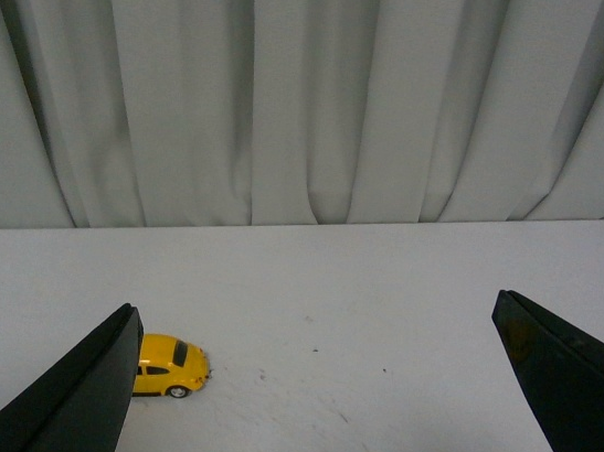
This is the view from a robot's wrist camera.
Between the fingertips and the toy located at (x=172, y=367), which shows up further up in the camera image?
the fingertips
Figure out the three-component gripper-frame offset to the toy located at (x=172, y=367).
79mm left, then 208mm down, then 156mm forward
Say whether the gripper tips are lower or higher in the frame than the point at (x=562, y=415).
higher
